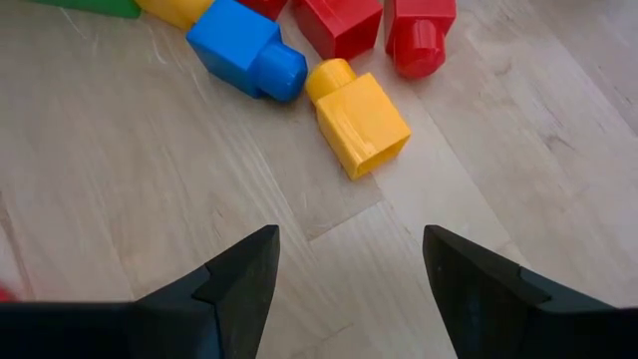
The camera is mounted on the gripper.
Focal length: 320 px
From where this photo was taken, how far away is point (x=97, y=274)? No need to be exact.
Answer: 17 cm.
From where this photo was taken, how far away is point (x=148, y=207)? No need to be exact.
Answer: 18 cm.
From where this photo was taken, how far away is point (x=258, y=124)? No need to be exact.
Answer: 19 cm.
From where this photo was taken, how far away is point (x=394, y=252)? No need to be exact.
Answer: 17 cm.
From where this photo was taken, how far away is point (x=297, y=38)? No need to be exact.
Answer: 20 cm.
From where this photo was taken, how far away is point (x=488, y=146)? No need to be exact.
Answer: 18 cm.
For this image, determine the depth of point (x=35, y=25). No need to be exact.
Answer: 20 cm.
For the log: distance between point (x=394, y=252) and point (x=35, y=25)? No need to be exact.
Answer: 26 cm.
